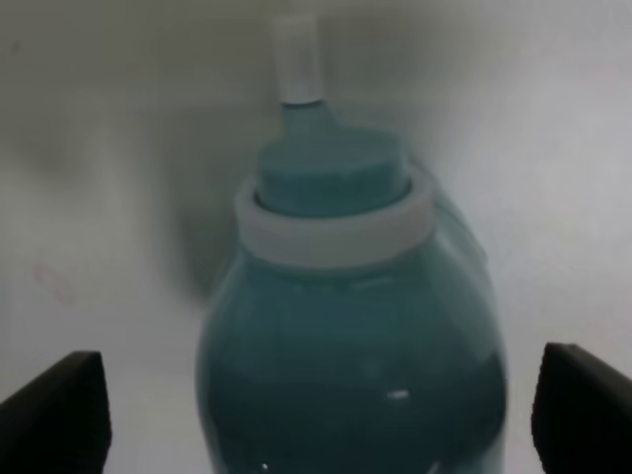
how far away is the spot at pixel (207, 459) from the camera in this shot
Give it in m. around 0.211 metres
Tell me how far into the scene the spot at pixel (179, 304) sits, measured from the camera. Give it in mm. around 185 millimetres
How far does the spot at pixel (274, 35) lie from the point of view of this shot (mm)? around 151 millimetres
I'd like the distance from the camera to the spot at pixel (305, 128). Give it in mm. around 159 millimetres
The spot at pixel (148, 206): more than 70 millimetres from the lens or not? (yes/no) yes
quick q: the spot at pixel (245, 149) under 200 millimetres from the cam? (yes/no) yes
